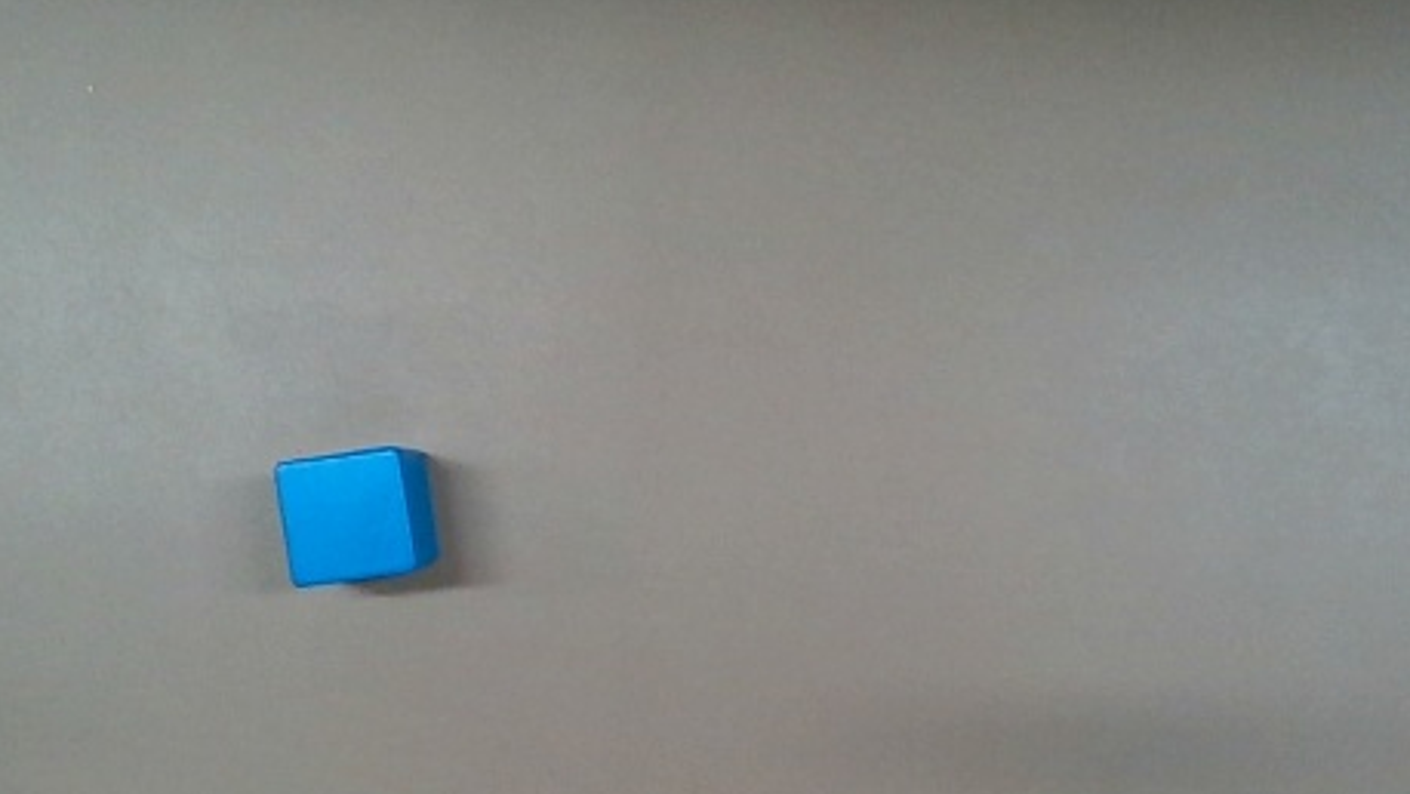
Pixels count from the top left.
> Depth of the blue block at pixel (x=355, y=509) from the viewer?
About 45.5cm.
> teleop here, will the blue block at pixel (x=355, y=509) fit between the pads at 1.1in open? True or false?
false
